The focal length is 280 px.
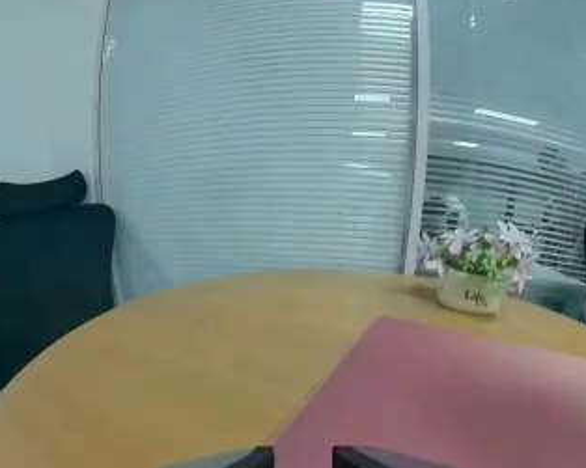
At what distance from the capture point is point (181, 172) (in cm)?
94.4

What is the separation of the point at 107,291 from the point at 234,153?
2.149ft

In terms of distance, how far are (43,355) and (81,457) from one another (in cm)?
23.9

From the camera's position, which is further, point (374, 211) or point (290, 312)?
point (374, 211)

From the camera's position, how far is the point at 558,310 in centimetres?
80.8

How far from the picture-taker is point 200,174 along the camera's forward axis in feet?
3.065

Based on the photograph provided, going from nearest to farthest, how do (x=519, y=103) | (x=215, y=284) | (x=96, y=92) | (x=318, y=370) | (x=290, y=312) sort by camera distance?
(x=318, y=370), (x=290, y=312), (x=215, y=284), (x=519, y=103), (x=96, y=92)

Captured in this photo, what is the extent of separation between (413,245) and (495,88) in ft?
1.835

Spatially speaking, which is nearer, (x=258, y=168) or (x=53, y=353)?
(x=53, y=353)

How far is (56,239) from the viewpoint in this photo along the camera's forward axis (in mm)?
831

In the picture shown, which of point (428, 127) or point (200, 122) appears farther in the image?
point (200, 122)

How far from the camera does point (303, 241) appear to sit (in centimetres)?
90.0

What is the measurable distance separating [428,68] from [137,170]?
983 millimetres

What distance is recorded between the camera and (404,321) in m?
0.445

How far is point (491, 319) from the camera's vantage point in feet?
1.505

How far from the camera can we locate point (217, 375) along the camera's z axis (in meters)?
0.283

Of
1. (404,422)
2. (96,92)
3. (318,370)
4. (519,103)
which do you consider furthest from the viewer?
(96,92)

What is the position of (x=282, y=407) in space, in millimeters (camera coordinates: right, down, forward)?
(-10, 163, 231)

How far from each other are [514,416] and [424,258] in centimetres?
38.2

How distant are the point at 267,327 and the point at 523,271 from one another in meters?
0.450

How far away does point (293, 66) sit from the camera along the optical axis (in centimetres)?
84.9

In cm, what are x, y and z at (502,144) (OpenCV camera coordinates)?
(62.6, -30.7, 76.3)

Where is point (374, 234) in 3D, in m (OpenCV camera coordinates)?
(0.247, -0.005, 0.857)
